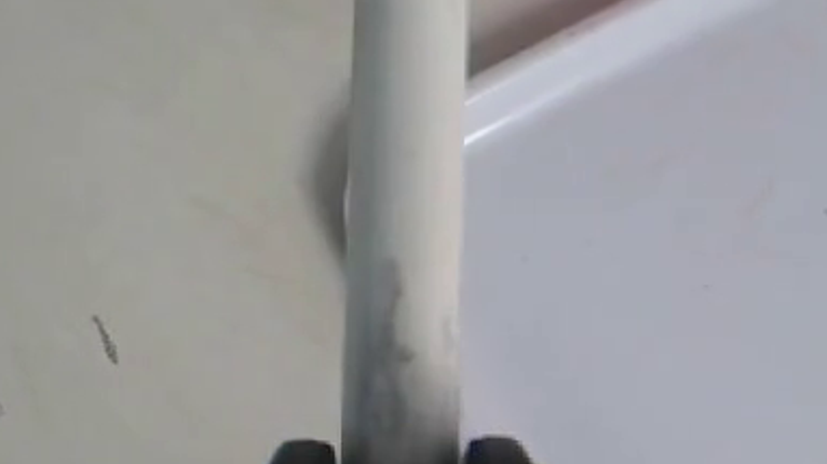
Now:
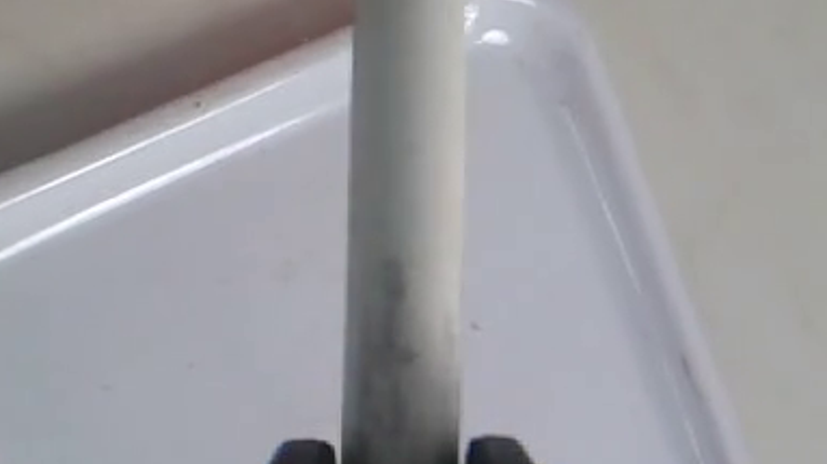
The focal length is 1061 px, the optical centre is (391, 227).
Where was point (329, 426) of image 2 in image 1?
[712, 287]
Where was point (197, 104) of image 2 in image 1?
[574, 35]
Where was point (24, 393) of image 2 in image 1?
[470, 255]
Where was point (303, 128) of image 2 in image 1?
[657, 50]
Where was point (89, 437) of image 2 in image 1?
[520, 290]
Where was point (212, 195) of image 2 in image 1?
[592, 104]
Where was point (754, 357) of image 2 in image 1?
out of view
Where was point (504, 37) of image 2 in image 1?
out of view
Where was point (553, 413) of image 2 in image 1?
out of view
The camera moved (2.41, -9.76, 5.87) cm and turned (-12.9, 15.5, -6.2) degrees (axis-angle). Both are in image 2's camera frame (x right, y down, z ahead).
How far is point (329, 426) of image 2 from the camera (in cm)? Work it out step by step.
Match in image 1: (712, 287)
Lens distortion: small
Corrected for the turn = (712, 287) rotated by (12.9, -15.5, 6.2) degrees = (422, 66)
Disparity in y = 66 − 426 = -360 px
Pixels from centre = 66 − 227 = -161 px
Depth = (focal length × move down − pixels from centre × move ahead) ÷ disparity = (1061 × (-9.76) − (-161) × 5.87) ÷ (-360) = (-10355.36 − (-945.07)) ÷ (-360) = -9410.29 ÷ (-360) = 26.1 cm
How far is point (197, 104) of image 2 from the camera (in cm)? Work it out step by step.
Match in image 1: (574, 35)
Lens distortion: small
Corrected for the turn = (574, 35) rotated by (12.9, -15.5, 6.2) degrees = (321, -217)
Disparity in y = -217 − 104 = -321 px
Pixels from centre = -217 − 227 = -444 px
Depth = (focal length × move down − pixels from centre × move ahead) ÷ disparity = (1061 × (-9.76) − (-444) × 5.87) ÷ (-321) = (-10355.36 − (-2606.28)) ÷ (-321) = -7749.08 ÷ (-321) = 24.1 cm
